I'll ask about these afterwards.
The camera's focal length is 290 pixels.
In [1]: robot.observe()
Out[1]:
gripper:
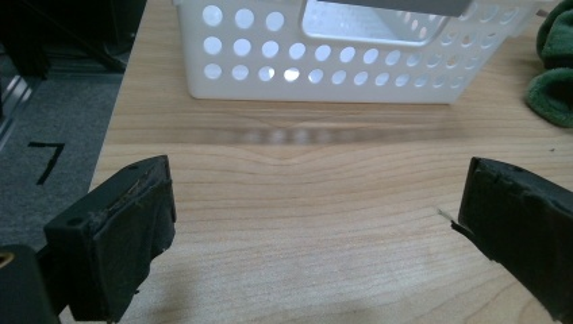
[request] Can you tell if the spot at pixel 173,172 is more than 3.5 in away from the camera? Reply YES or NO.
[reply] YES
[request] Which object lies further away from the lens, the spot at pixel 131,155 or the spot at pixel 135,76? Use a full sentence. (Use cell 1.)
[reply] Out of the spot at pixel 131,155 and the spot at pixel 135,76, the one further from the camera is the spot at pixel 135,76.
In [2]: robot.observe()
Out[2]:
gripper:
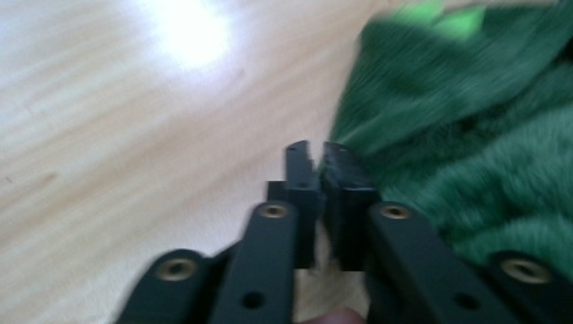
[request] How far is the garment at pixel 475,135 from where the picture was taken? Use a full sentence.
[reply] The distance between the camera and the garment at pixel 475,135 comes out to 4.1 in.
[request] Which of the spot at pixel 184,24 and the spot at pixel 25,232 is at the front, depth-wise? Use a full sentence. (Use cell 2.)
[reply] Measured from the camera, the closer of the spot at pixel 184,24 and the spot at pixel 25,232 is the spot at pixel 25,232.
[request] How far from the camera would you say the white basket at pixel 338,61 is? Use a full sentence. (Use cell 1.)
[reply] The white basket at pixel 338,61 lies at roughly 6.7 in from the camera.
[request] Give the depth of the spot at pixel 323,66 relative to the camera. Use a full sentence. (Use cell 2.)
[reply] The distance between the lens and the spot at pixel 323,66 is 6.1 in.
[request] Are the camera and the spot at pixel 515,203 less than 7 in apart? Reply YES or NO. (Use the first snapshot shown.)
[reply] YES
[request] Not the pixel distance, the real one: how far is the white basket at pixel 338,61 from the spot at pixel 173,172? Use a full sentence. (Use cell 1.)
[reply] The Euclidean distance from the white basket at pixel 338,61 to the spot at pixel 173,172 measures 4.3 in.
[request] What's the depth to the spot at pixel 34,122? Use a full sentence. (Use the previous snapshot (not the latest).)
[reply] Looking through the camera, the spot at pixel 34,122 is about 39.4 in away.
